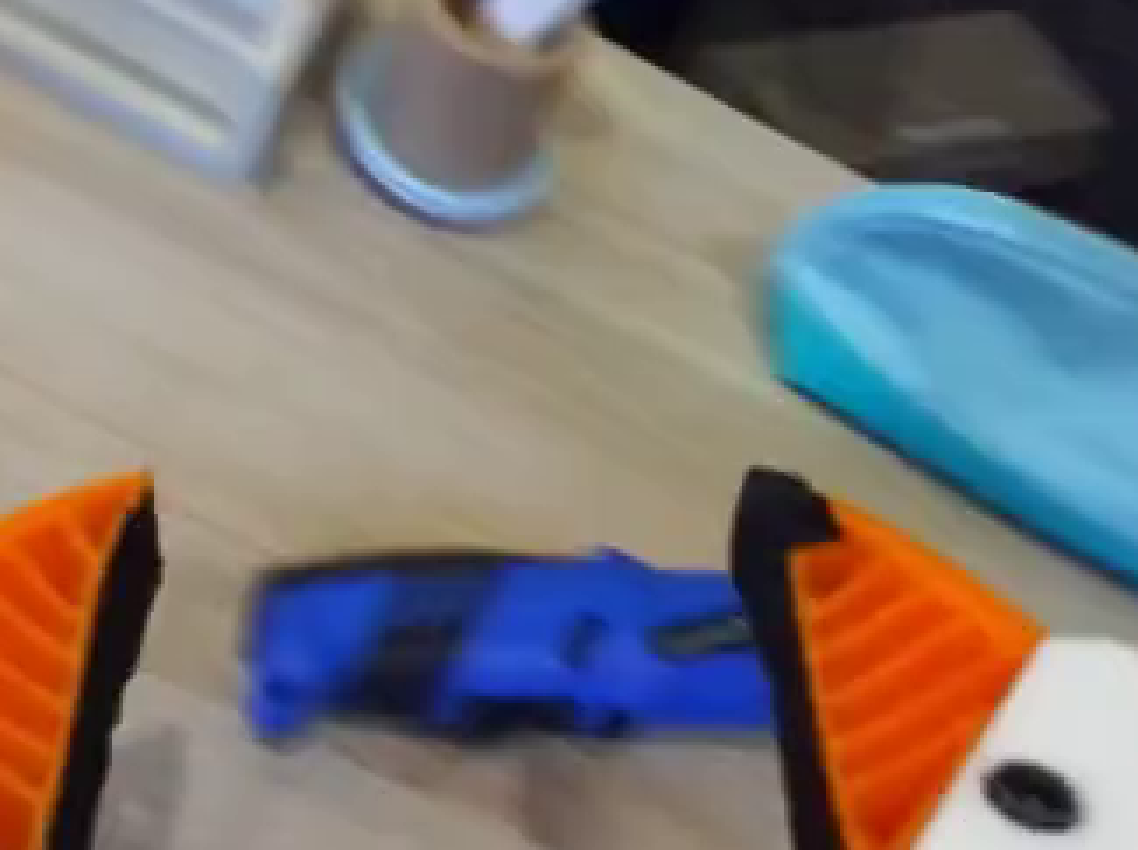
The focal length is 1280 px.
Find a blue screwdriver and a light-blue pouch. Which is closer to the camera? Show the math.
Blue screwdriver: at (491, 645), depth ≈ 33.8 cm
Light-blue pouch: at (1108, 400), depth ≈ 42.9 cm
Depths: 33.8 < 42.9
Closer to the camera: blue screwdriver
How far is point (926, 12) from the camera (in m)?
1.927
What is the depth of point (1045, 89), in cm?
170.2
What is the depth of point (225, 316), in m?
0.402
